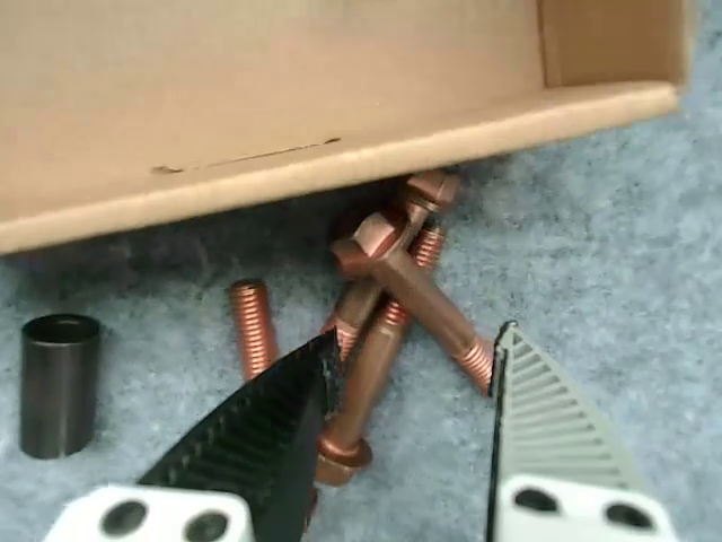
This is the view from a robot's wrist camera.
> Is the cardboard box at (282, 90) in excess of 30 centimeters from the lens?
no
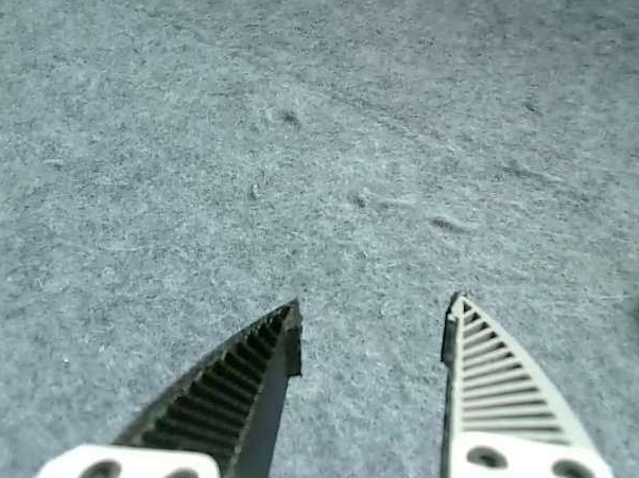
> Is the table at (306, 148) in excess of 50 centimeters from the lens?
no
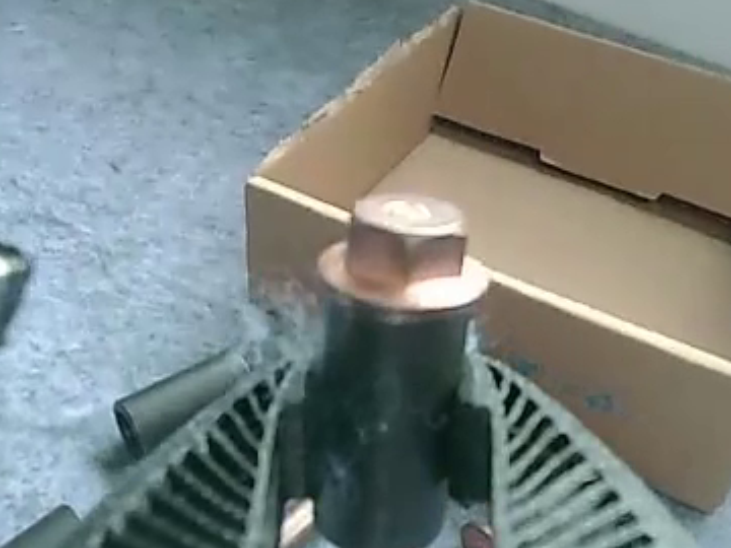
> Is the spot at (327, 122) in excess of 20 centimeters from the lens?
yes
